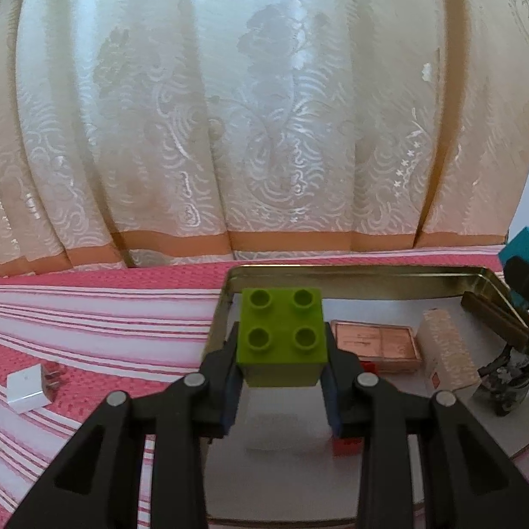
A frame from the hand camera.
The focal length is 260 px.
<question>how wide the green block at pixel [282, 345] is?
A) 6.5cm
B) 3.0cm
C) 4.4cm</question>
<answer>B) 3.0cm</answer>
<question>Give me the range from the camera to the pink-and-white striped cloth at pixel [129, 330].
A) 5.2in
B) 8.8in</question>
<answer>B) 8.8in</answer>
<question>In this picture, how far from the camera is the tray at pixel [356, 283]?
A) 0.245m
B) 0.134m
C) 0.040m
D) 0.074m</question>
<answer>A) 0.245m</answer>
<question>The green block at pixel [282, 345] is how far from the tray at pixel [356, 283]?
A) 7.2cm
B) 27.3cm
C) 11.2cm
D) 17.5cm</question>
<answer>D) 17.5cm</answer>
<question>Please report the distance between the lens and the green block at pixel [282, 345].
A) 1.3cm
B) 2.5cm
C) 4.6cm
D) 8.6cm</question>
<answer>D) 8.6cm</answer>
